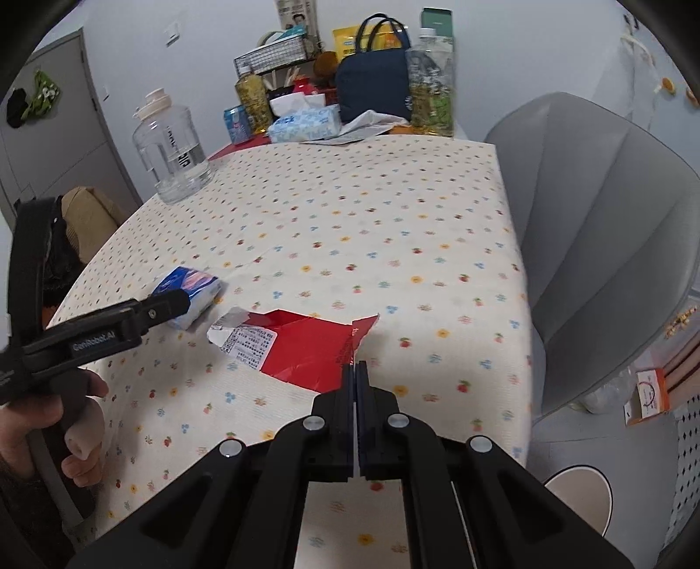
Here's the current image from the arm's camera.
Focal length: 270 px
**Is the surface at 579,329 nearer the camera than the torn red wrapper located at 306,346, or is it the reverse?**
the torn red wrapper located at 306,346

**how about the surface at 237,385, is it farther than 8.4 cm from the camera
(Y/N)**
Y

